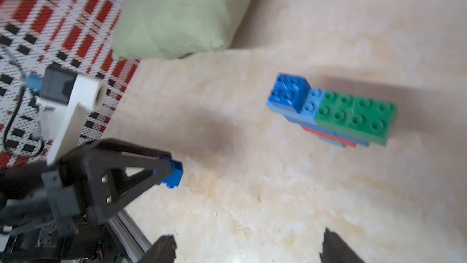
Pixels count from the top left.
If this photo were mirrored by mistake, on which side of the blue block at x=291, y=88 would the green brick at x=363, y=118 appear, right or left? Left.
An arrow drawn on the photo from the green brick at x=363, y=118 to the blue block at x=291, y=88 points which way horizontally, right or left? Left.
